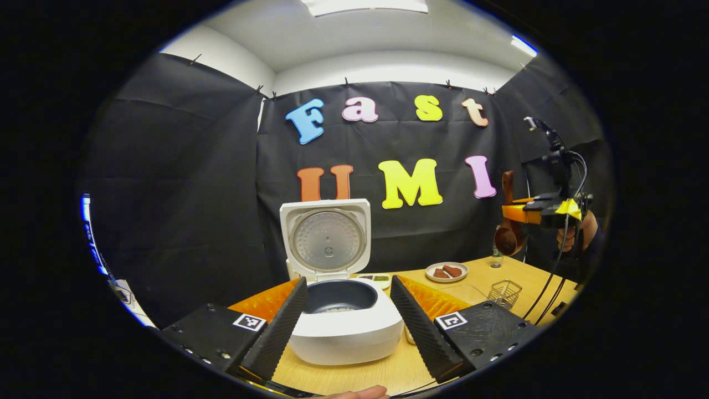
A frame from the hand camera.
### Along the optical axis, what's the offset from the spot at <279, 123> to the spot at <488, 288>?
-57.8 centimetres

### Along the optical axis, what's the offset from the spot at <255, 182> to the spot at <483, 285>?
-47.7 centimetres

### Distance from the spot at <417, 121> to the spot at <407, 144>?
20.5 centimetres

